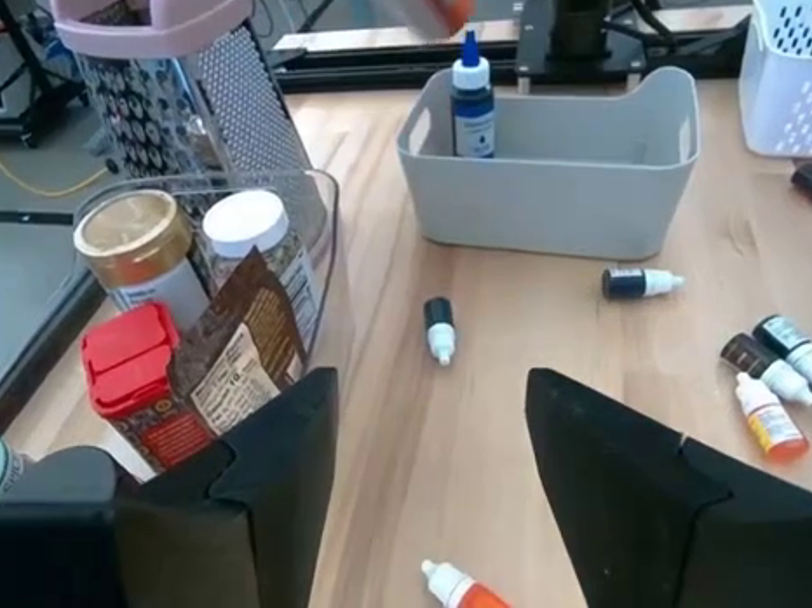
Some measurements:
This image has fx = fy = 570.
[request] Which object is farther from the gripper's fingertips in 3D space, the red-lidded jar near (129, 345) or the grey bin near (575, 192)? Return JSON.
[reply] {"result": "grey bin"}
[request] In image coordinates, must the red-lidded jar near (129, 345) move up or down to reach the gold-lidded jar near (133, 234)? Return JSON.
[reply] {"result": "up"}
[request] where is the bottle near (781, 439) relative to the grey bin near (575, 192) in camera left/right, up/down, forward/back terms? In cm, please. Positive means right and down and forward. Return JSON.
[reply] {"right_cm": 7.4, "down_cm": 13.5, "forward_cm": -7.9}
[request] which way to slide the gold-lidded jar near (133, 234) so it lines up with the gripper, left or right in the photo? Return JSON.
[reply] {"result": "right"}
